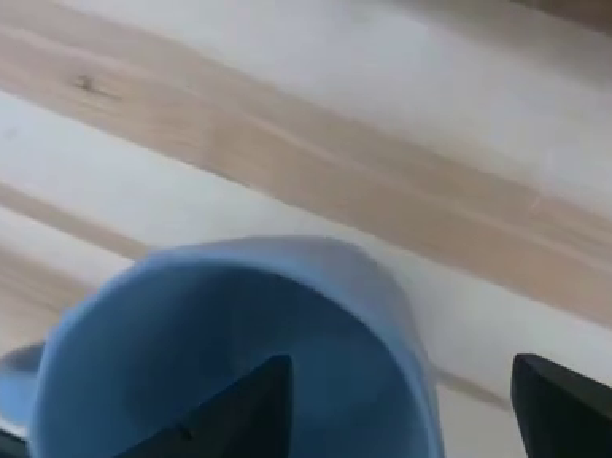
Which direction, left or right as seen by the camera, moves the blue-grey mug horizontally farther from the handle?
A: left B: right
B
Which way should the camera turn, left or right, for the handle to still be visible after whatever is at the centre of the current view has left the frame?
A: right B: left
B
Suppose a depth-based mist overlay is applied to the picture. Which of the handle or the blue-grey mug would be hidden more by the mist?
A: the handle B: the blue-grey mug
B
